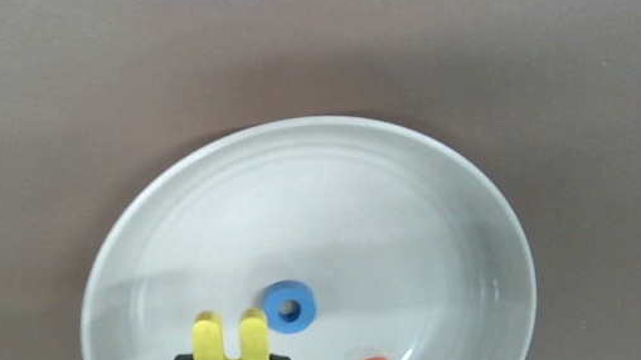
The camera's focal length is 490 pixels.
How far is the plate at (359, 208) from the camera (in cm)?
20.9
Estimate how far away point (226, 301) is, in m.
0.226
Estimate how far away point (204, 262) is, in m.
0.218
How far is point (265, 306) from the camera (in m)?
0.222
